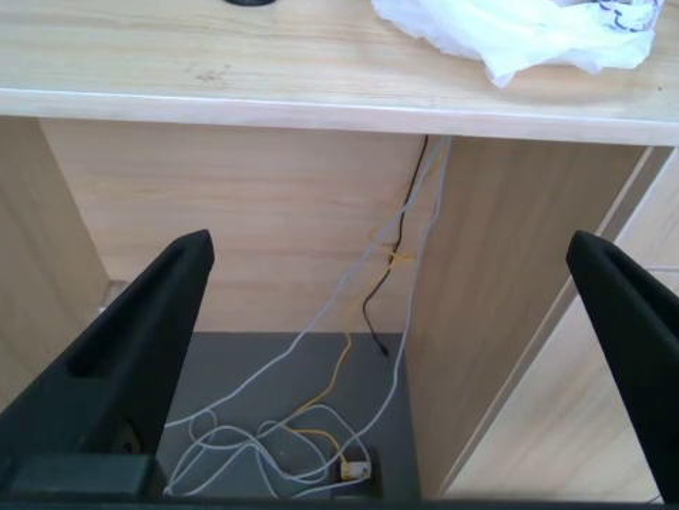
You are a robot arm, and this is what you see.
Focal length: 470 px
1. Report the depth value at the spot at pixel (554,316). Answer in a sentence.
The camera is separated from the spot at pixel (554,316) by 19.2 inches.
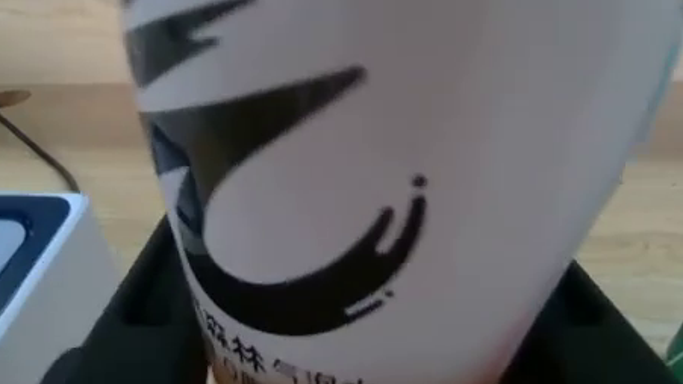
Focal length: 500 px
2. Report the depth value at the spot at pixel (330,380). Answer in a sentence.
The camera is separated from the spot at pixel (330,380) by 2.8 inches.
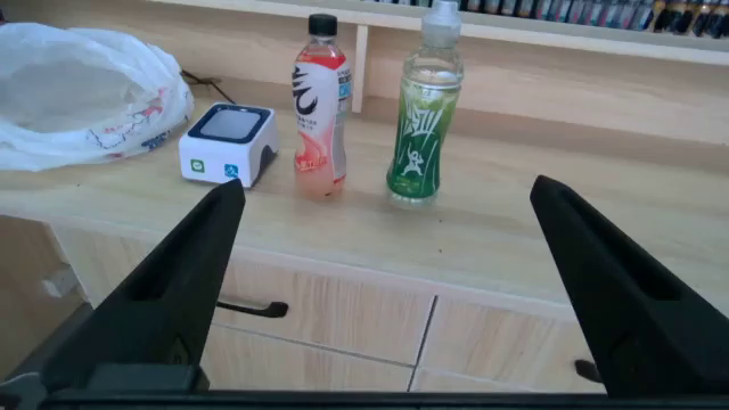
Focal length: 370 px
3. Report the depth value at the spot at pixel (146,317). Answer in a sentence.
The camera is separated from the spot at pixel (146,317) by 2.8 inches.
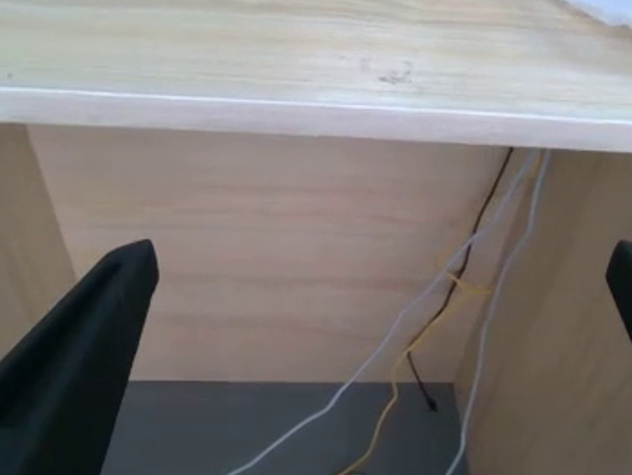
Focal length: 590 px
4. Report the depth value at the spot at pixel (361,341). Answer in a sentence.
The camera is separated from the spot at pixel (361,341) by 47.7 inches.
